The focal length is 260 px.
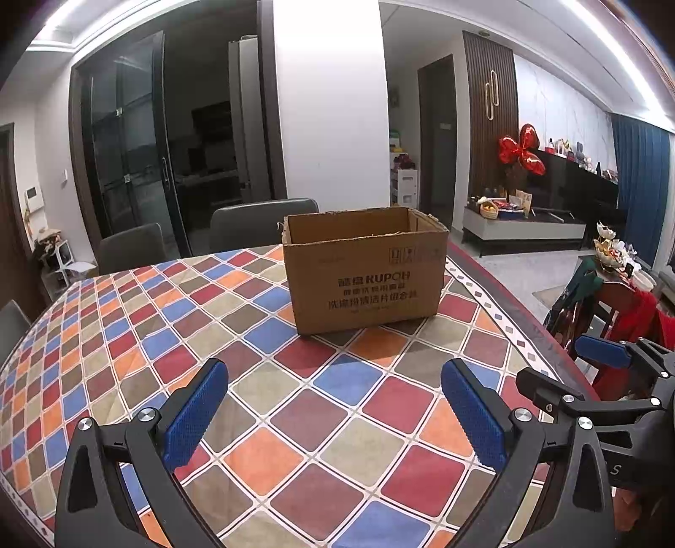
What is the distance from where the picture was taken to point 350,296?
1.185 ft

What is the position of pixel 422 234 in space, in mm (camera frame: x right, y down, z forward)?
(117, -69, 327)

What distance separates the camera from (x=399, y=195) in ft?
11.262

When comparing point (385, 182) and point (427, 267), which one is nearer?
point (427, 267)

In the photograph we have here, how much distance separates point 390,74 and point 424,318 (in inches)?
174.66

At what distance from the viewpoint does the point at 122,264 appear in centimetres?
74.2

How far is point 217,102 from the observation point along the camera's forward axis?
146.6 cm

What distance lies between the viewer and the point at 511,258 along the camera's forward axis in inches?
82.56

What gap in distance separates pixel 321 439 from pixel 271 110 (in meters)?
1.421

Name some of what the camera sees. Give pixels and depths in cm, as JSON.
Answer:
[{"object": "open brown cardboard box", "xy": [365, 270], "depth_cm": 34.3}, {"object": "low TV cabinet", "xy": [523, 228], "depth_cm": 199.8}, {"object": "checkered tablecloth", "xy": [169, 321], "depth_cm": 44.2}]

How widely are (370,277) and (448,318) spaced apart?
16.7 centimetres

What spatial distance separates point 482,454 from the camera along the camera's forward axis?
65 mm

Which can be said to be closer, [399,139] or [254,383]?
[254,383]

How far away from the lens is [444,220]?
295.4 cm

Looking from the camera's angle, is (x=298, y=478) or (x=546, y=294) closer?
(x=298, y=478)

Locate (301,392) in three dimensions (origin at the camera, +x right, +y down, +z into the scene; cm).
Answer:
(-4.2, 13.3, 30.5)

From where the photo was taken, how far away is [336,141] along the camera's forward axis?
1.242 meters

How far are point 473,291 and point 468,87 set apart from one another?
242.3 centimetres
